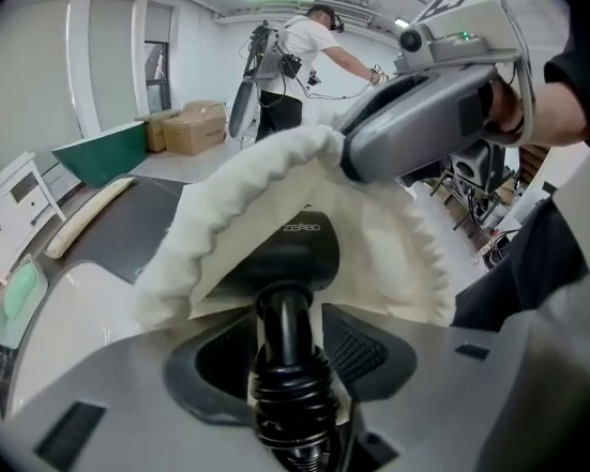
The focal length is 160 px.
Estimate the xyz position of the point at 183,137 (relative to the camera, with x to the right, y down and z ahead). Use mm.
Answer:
(-1453, -1291, 1626)

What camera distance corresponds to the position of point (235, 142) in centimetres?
228.9

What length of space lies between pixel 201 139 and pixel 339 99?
10.164 ft

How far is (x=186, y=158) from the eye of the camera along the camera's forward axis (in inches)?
67.82

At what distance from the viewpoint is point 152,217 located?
0.177 metres

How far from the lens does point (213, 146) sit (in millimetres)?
2065

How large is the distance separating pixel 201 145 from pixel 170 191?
2.297 m

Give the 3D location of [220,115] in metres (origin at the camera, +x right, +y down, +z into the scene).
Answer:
(-1.086, -1.779, 1.867)

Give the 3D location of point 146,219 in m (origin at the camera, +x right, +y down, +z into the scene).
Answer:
(-0.205, -0.020, 0.171)

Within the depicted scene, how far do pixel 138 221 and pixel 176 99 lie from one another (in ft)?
12.648

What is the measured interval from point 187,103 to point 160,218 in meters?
2.820

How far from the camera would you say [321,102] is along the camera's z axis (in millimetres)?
2977

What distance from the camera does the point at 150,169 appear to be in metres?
1.442

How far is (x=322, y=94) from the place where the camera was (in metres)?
2.882

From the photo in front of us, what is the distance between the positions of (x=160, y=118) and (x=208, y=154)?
2.992ft

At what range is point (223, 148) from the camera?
2089 mm

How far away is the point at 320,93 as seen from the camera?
9.402 feet
